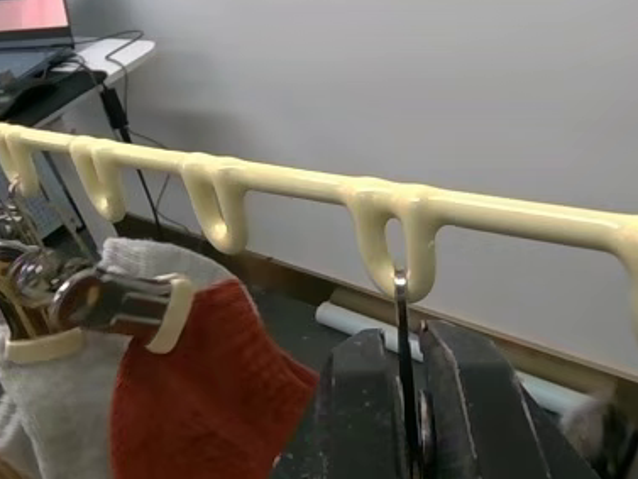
| depth at the spot at pixel column 73, row 290 | 142 millimeters |
| 3D distance between the spot at pixel column 464, row 354 and the white stand at column 127, row 53 | 1199 millimeters |
| relative depth the white stand at column 127, row 53 wrt the spot at pixel column 97, row 298 | 1037 millimeters |
